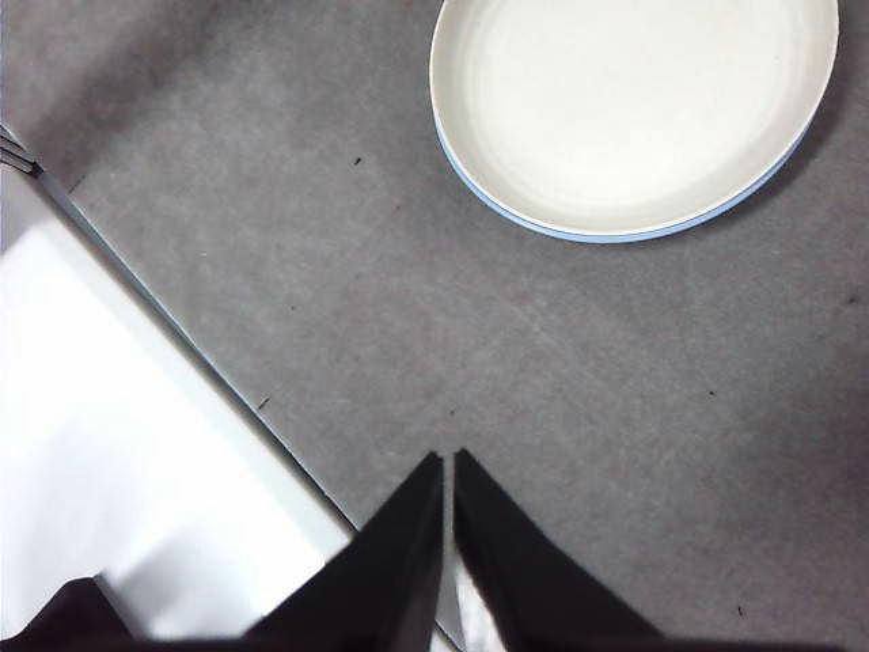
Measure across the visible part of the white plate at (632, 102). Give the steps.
Physical span ≈ 18.5 cm
Edges: (435, 121), (811, 121)
Apparent span = 811 − 435 = 376 px
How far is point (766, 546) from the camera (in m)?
0.28
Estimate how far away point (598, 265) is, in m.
0.33
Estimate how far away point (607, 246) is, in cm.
32.8
